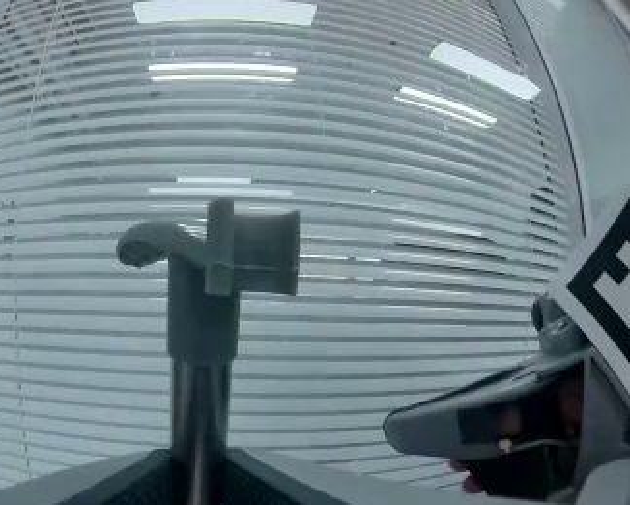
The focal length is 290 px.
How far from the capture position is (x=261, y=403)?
30.3 cm

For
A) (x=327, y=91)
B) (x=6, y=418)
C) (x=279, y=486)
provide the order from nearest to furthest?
(x=279, y=486) → (x=6, y=418) → (x=327, y=91)

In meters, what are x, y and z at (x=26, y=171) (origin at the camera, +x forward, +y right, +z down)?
(0.243, -0.337, -0.123)

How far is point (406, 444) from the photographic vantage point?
0.168 meters

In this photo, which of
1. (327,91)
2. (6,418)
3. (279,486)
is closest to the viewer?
(279,486)

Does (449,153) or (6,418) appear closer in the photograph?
(6,418)

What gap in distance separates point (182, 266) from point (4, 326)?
344mm

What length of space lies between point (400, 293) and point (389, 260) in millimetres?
43

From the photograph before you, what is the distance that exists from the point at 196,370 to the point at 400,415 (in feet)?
0.496

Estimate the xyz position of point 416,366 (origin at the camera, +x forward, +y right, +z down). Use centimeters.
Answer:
(38.1, 13.9, 14.2)

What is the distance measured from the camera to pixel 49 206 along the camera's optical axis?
0.249 m

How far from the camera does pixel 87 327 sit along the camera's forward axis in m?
0.245

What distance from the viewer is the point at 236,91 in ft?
1.162

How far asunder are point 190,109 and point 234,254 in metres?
0.335

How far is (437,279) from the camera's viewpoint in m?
0.410

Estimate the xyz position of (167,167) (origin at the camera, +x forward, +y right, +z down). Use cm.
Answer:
(30.8, -16.3, -10.6)

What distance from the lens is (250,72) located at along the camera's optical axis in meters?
0.365

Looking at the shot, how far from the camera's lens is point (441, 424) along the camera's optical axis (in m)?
0.151

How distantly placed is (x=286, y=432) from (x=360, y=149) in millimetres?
362

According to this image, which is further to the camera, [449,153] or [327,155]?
[449,153]

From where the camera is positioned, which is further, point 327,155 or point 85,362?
point 327,155

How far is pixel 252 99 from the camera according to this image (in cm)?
35.9

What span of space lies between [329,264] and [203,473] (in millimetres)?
291
